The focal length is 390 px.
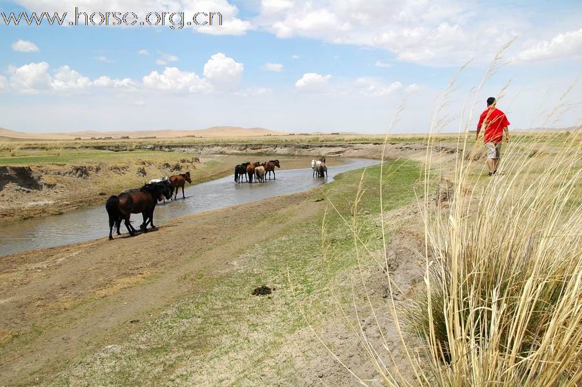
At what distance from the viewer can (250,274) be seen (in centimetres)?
855

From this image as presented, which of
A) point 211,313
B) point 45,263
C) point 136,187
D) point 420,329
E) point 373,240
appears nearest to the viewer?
point 420,329

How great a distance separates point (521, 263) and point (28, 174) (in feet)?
79.4

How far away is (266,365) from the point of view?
4.70 meters

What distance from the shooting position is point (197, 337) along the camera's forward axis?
606cm

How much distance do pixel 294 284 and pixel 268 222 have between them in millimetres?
6684

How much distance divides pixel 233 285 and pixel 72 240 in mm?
9478

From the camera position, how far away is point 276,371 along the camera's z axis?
14.7 feet

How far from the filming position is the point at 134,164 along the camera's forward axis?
2909cm

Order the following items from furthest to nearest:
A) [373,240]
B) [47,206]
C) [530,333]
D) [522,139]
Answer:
[47,206] > [373,240] > [522,139] > [530,333]

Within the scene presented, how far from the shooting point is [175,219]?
1688 centimetres

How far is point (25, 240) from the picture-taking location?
14.4m

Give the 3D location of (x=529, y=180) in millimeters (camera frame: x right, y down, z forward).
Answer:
(2494, -138, 4043)

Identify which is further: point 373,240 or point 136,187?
point 136,187

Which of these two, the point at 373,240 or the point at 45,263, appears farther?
the point at 45,263

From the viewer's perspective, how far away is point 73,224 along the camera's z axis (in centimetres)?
1691

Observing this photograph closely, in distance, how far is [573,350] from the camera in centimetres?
167

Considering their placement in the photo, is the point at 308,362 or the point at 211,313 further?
the point at 211,313

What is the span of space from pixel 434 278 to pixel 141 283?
7.50 metres

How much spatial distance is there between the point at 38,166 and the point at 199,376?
22463mm

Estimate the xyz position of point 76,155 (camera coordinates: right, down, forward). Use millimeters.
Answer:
(-17207, -3027, 31000)

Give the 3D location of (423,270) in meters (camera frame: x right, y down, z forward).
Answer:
(1.32, 0.77, 3.86)

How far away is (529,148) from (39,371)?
6.78 metres
